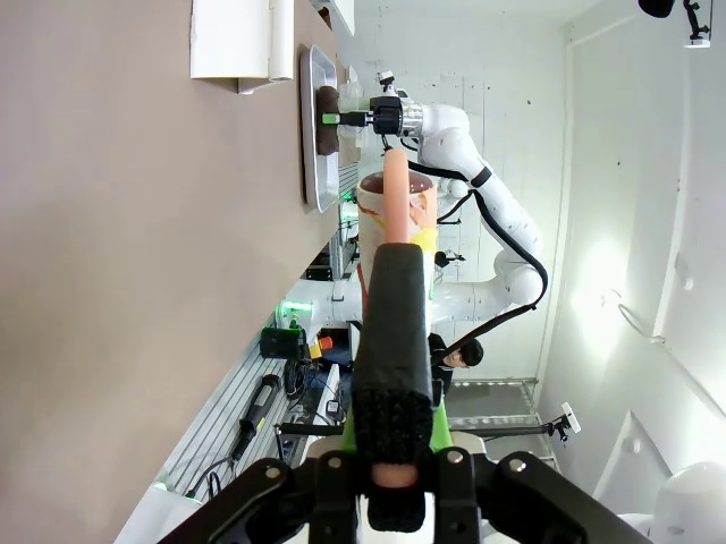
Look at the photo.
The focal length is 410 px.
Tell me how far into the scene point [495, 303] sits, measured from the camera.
103.5cm.

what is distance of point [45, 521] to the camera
16.6cm.

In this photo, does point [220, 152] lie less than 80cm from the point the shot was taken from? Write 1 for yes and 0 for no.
1

